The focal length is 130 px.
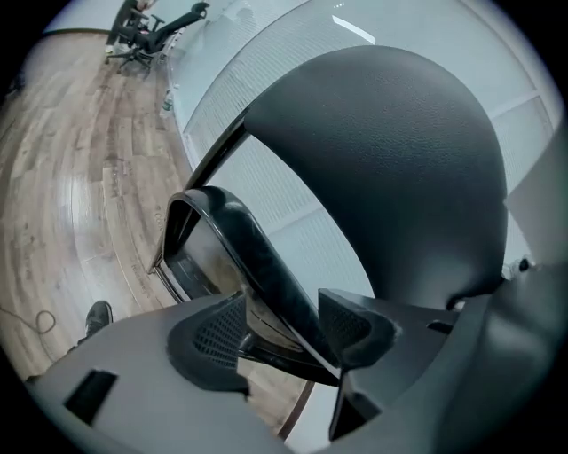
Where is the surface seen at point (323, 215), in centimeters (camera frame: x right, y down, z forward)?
(17.7, -5.2, 59.9)

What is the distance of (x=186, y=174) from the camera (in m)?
0.833

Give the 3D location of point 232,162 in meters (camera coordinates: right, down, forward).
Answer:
(-0.333, -0.409, 0.765)

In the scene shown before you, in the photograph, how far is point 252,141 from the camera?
65.8 cm

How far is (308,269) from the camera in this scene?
71.5cm

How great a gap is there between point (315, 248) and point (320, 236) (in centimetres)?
7.5

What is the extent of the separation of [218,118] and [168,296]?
3.692ft

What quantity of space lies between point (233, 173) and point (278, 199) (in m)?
0.358

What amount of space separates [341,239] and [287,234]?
0.918ft

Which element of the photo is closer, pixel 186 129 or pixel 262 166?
pixel 262 166

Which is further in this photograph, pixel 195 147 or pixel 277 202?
pixel 195 147

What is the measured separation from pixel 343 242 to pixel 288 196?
345 mm

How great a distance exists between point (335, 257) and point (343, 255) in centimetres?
3.6

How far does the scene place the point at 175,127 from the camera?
843mm

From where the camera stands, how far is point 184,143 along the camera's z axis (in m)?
0.876

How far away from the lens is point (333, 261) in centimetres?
63.5

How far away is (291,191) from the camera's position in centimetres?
63.9

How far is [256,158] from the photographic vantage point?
676 millimetres

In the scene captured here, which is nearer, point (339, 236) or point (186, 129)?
point (339, 236)

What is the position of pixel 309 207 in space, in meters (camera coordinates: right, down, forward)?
(0.114, -0.092, 0.620)

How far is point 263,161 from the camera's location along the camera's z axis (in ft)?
2.184
